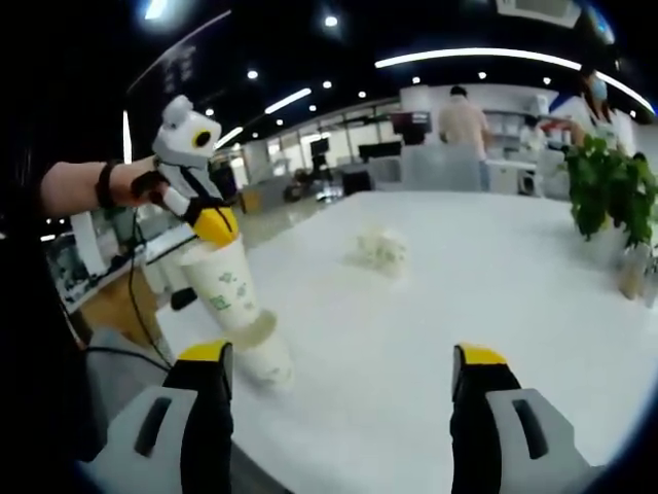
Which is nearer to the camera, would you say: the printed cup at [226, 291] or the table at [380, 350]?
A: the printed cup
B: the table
A
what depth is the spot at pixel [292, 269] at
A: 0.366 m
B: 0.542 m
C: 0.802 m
B
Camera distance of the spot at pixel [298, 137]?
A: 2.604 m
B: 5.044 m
B
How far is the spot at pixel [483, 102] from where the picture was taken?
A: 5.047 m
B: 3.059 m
B
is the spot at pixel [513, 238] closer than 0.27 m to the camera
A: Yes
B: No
B
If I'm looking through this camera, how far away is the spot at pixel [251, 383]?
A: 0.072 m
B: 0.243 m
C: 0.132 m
B
